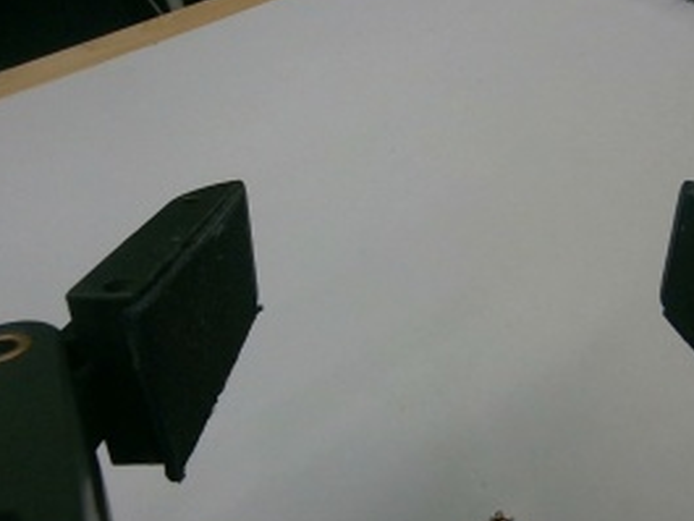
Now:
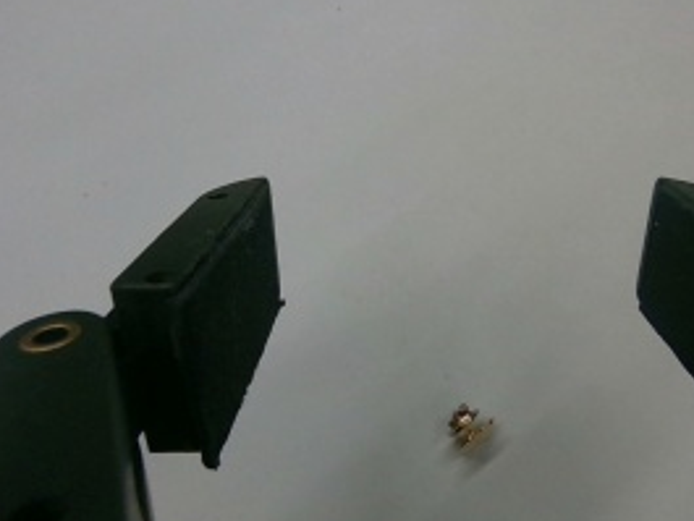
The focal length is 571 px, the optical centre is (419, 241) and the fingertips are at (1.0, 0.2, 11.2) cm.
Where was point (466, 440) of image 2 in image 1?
out of view
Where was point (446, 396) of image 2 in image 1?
[481, 503]
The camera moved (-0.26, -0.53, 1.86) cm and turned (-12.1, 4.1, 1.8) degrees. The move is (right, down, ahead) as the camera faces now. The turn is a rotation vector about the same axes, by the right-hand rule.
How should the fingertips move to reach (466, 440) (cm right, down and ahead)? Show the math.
In image 1: out of view, so can't triangulate
Estimated depth ≈ 16.8 cm
Right of the camera = (x - centre x) * depth / focal length = (466 - 419) * 16.8 / 571 = 1.4 cm
Down from the camera = (y - centre y) * depth / focal length = (440 - 241) * 16.8 / 571 = 5.9 cm
Offset = (right, down, depth) - fingertips = (1.4, 5.9, 16.8) - (1.0, 0.2, 11.2) = (0.4, 5.7, 5.6) cm
Between the fingers? no
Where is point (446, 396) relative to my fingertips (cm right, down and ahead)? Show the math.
In image 1: (481, 503)
Lens distortion: small
Without the rotation = (481, 503) rotated by (12.1, -4.1, -1.8) degrees = (443, 366)
Shift in y = 366 - 396 = -30 px
Pixels from centre = 366 - 241 = 125 px
Depth = (focal length * move down - pixels from centre * move ahead) / shift = (571 * (-0.53) - 125 * 1.86) / (-30) = (-302.63 - 232.5) / (-30) = -535.13 / (-30) = 17.8 cm
Right of the camera = (x - centre x) * depth / focal length = (446 - 419) * 17.8 / 571 = 0.8 cm
Down from the camera = (y - centre y) * depth / focal length = (396 - 241) * 17.8 / 571 = 4.8 cm
Offset = (right, down, depth) - fingertips = (0.8, 4.8, 17.8) - (1.0, 0.2, 11.2) = (-0.2, 4.6, 6.6) cm
Between the fingers? no
